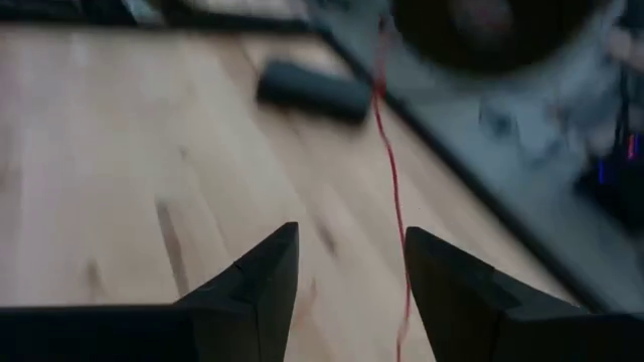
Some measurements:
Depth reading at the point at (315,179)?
36.4 cm
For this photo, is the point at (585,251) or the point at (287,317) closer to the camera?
The point at (287,317)
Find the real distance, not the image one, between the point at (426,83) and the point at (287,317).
268.6 cm
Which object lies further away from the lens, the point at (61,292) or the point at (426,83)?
The point at (426,83)
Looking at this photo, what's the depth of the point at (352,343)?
25.0 cm
